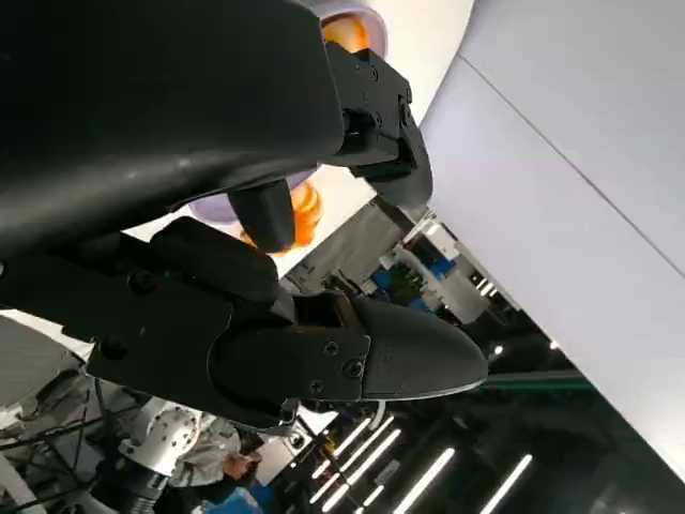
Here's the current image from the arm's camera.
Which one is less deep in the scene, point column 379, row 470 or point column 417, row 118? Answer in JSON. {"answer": "point column 417, row 118"}
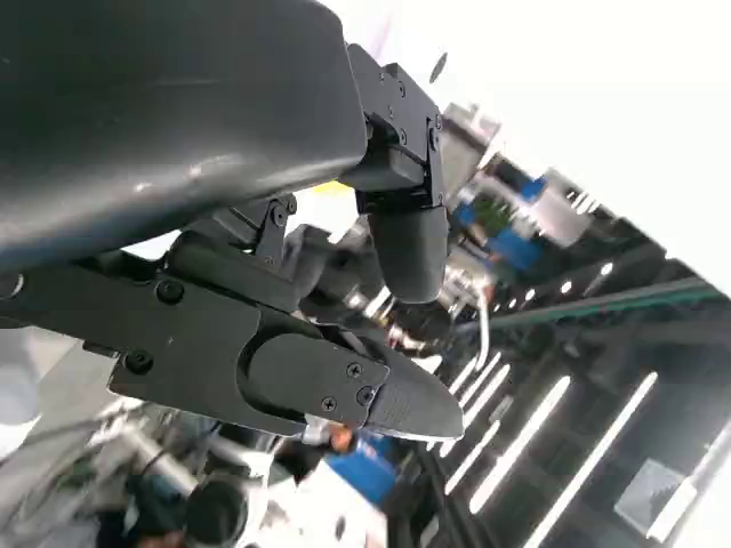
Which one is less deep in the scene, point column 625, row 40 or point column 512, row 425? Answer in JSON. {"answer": "point column 625, row 40"}
